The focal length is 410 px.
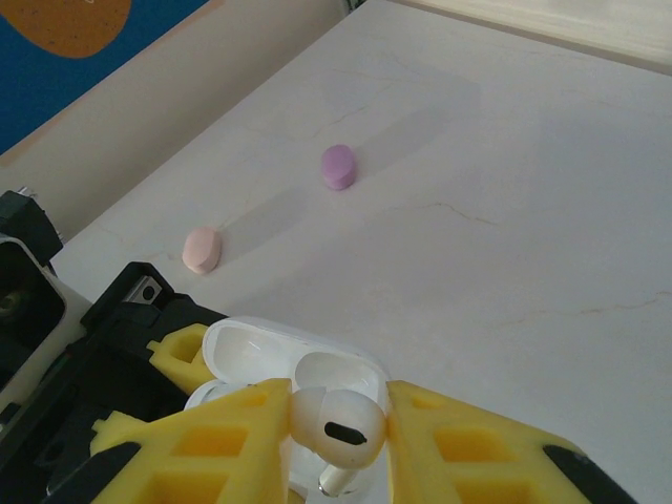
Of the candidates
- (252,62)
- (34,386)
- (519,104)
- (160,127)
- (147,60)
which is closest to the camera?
(34,386)

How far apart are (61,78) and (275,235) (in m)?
0.369

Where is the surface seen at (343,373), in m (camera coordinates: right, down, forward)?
(0.003, 0.034, 0.117)

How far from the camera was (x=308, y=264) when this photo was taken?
1.568 ft

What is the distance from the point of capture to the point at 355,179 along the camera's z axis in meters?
0.525

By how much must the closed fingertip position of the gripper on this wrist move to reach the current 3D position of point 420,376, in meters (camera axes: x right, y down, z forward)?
(0.078, 0.080, 0.283)

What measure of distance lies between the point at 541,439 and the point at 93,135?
71.0cm

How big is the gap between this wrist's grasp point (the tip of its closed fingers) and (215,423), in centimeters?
3.2

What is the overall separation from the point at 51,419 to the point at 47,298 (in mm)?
39

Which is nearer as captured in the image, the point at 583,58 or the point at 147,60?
the point at 583,58

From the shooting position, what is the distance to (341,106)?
0.608 m

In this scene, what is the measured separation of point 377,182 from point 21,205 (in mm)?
426

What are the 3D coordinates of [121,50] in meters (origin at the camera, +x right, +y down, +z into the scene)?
(-0.304, -0.287, 0.584)

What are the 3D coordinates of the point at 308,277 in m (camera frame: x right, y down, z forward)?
(-0.029, 0.029, 0.467)

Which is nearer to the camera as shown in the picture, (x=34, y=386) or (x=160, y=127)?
(x=34, y=386)

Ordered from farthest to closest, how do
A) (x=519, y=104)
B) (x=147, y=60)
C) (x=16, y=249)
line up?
(x=147, y=60) > (x=519, y=104) > (x=16, y=249)

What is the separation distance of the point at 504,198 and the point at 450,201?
0.057 meters

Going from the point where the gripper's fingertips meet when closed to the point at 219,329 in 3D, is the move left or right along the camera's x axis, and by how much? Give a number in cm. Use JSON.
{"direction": "left", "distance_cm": 3.6}

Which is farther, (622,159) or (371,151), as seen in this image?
(371,151)

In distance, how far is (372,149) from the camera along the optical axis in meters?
0.545

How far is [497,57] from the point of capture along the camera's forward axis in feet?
1.872

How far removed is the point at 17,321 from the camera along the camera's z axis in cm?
12.5

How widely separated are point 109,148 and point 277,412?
0.691 m

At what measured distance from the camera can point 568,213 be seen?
0.420 meters

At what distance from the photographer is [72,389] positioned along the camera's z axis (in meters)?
0.139

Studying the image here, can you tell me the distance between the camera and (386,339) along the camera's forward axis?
1.328 feet

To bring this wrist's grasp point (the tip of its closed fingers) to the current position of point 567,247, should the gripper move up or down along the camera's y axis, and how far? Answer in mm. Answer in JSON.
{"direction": "up", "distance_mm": 38}
